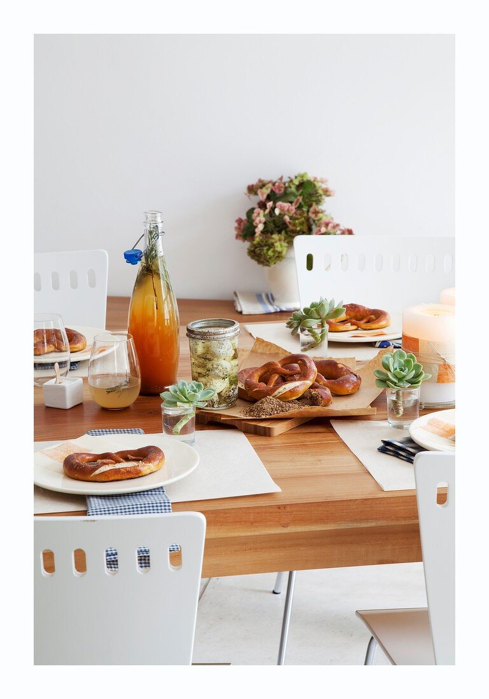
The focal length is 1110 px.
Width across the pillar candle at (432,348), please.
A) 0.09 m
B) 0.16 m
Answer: A
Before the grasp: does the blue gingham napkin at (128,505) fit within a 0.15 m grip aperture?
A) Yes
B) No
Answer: A
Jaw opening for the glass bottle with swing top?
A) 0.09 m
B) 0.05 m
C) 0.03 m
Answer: A
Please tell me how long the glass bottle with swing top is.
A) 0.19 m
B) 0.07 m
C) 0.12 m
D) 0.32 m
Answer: D
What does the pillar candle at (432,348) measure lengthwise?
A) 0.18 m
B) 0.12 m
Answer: A
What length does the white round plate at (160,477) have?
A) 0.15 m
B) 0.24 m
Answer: B
